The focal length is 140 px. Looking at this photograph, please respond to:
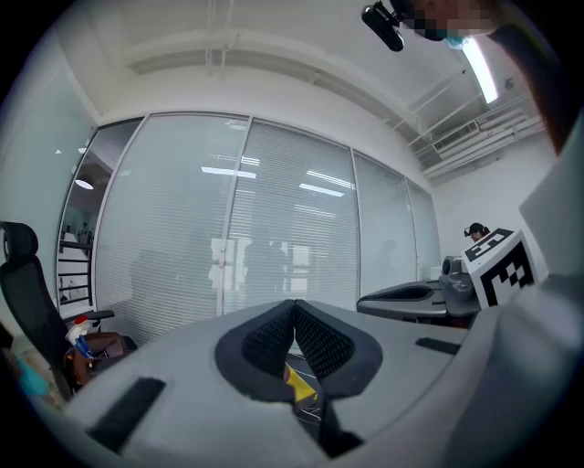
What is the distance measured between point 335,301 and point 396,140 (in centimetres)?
290.8

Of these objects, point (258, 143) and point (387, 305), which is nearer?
point (387, 305)

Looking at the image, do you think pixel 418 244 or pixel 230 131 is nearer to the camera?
pixel 230 131

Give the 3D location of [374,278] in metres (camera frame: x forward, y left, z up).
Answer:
(1.166, -0.776, -0.438)

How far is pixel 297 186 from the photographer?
1.073 metres

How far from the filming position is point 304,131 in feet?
3.941

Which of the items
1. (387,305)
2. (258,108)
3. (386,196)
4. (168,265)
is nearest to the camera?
(387,305)

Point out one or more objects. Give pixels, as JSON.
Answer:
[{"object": "box", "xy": [300, 385]}]

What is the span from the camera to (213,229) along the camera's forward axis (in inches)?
32.22

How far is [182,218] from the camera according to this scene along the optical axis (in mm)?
761

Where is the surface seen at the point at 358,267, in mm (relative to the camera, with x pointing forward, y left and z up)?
(1127, -572, -308)

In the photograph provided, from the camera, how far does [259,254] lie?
892 millimetres

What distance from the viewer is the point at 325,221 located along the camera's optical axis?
1.094m

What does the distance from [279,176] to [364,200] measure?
0.871 meters

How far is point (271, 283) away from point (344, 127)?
1.942 m

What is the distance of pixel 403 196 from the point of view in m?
1.576

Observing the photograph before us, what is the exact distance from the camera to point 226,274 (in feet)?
2.625

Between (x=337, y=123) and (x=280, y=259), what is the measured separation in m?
1.734
